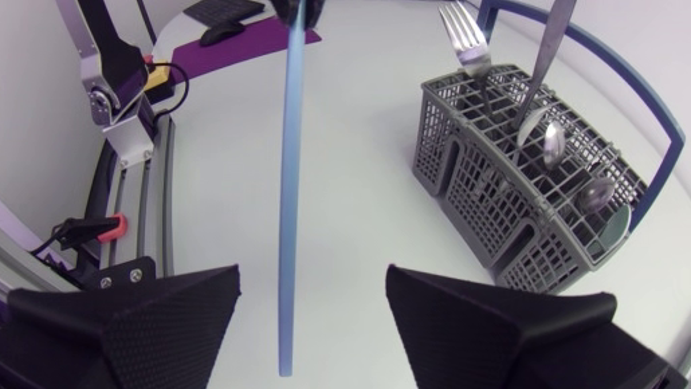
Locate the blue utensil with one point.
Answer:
(291, 169)

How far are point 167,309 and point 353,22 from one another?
0.770 meters

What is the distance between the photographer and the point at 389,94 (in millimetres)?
461

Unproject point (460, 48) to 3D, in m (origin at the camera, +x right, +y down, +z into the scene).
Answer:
(0.085, -0.103, 0.190)

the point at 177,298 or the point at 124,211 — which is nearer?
the point at 177,298

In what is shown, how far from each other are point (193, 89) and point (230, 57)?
0.126m

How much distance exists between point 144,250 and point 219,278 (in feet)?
0.794

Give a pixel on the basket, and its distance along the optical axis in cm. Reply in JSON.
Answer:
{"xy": [530, 189], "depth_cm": 18.5}

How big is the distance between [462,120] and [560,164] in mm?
88

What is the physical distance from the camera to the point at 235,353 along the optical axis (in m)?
0.235

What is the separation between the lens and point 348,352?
0.777 ft

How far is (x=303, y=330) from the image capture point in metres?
0.250

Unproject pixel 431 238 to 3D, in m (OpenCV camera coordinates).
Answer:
(0.089, 0.044, 0.303)

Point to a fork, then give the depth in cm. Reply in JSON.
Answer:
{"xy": [463, 28], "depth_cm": 18.6}

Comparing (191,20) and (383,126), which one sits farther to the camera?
(191,20)

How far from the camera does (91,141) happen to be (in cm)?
156.9

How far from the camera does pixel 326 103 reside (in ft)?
1.479

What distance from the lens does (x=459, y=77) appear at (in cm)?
27.9

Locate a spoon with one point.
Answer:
(557, 35)

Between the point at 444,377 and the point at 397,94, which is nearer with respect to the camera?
the point at 444,377

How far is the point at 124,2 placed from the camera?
5.496 ft
